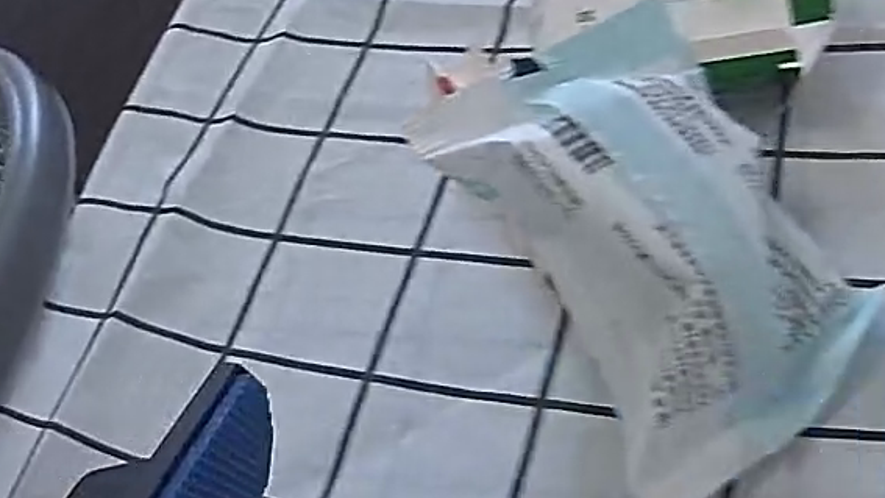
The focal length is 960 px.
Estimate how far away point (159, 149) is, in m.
0.30
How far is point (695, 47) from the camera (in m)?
0.25
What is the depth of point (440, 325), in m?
0.24
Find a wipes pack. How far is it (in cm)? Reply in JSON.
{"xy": [720, 331], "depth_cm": 18.9}
